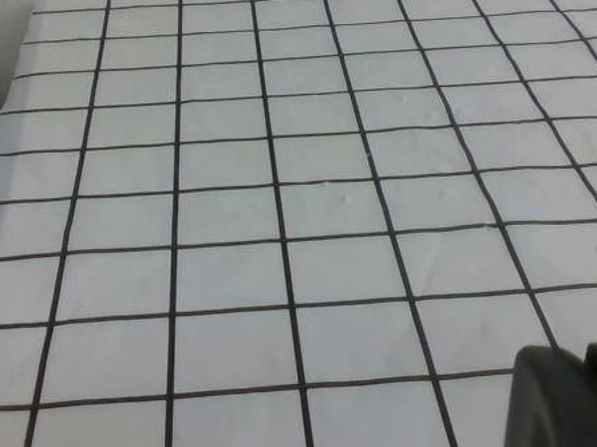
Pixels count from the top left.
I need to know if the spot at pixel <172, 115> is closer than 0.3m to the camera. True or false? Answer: false
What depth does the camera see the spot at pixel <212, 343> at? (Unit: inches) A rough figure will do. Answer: 13in
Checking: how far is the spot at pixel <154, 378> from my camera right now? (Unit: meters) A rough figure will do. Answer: 0.32m
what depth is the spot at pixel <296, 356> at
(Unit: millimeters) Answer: 323mm
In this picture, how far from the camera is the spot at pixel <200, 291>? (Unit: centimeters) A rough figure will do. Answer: 35cm
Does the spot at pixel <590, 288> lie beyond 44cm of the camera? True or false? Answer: false
